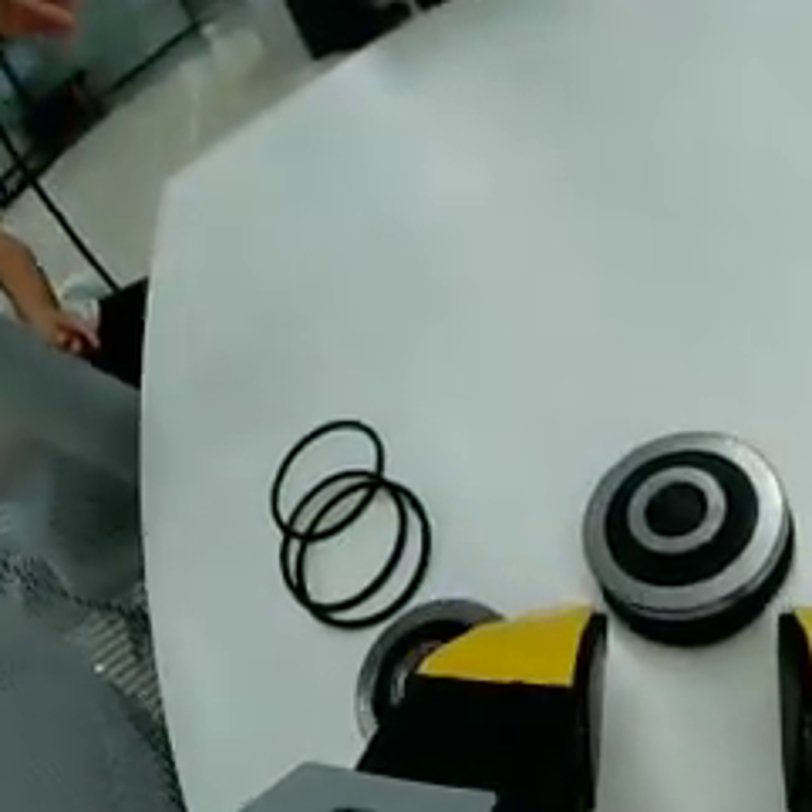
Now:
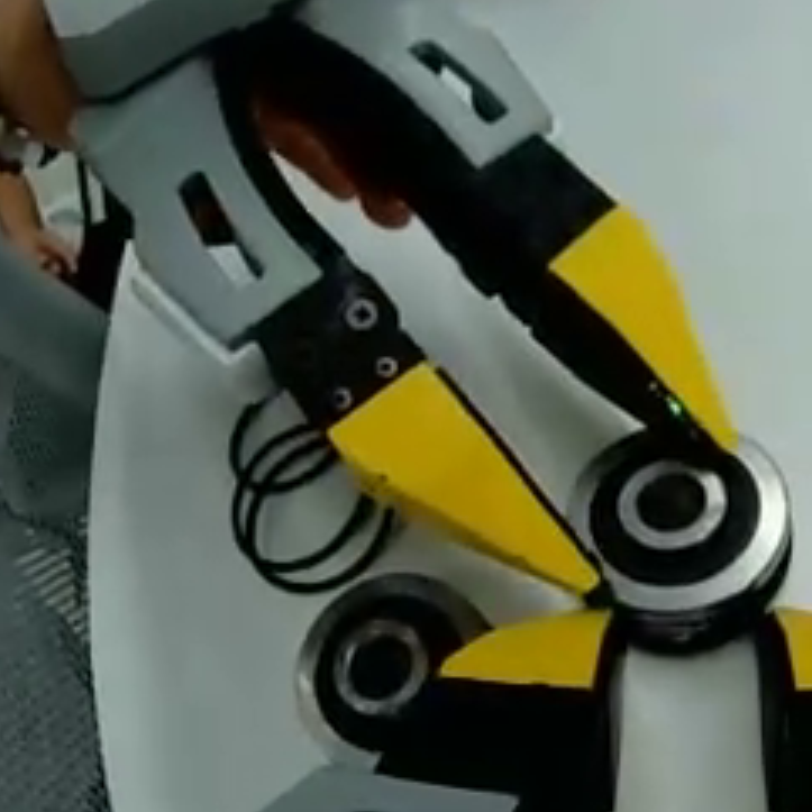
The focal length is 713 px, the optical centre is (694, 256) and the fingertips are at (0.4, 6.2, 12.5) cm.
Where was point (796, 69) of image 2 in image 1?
[766, 69]
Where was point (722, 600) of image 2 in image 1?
[726, 596]
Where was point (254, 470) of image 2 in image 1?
[296, 520]
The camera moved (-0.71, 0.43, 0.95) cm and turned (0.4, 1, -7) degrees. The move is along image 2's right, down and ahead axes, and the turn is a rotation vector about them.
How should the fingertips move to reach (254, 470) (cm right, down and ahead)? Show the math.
In image 1: (296, 520)
Lens distortion: too large to triangulate
Estimated depth ≈ 16.2 cm
Right of the camera ≈ -12.0 cm
Down from the camera ≈ 5.8 cm
From the fingertips = (right, down, depth) − fingertips = (-12.0, 5.8, 16.2) − (0.4, 6.2, 12.5) = (-12.4, -0.4, 3.7) cm
Would the fingertips close on that exact spot? no
